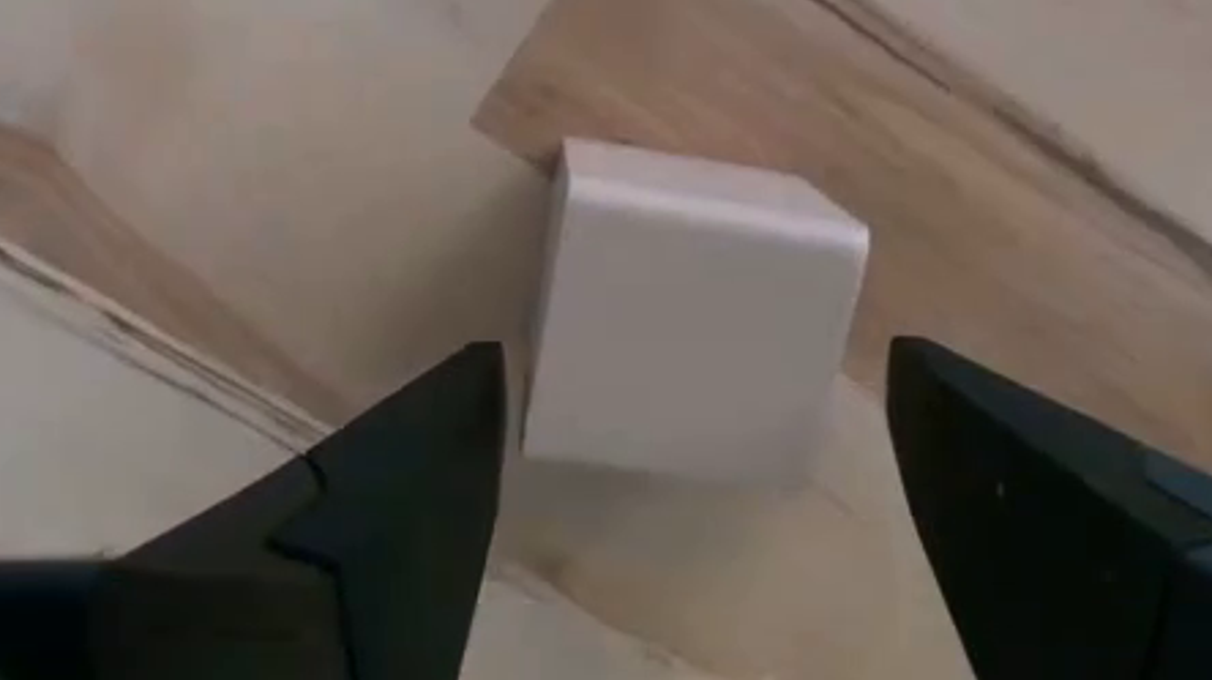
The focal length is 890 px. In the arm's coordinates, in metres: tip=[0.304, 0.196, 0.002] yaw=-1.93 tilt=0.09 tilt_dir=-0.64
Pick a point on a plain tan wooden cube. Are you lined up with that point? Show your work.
Plain tan wooden cube: pixel (705, 258)
Where the gripper would land: (706, 373)
Error right in the image: about -0.003 m
Error up in the image: about 0.020 m
Image right, in the arm's axes = (cos(yaw), sin(yaw)) = (cos(-1.93), sin(-1.93)) = (-0.352, -0.936)
Image up, in the arm's axes = (-sin(yaw), cos(yaw)) = (0.936, -0.352)
Move = error right * image right + error up * image up = -0.003 * (-0.352, -0.936) + 0.020 * (0.936, -0.352) = (0.020, -0.004) m
Goal = tip + move = (0.304, 0.196) + (0.020, -0.004) = (0.324, 0.192) m
Distance to move = sqrt(0.020^2 + (-0.004)^2) = 0.02040 m
Lined up (within 0.02 m)? 0.02040 >= 0.02, so no
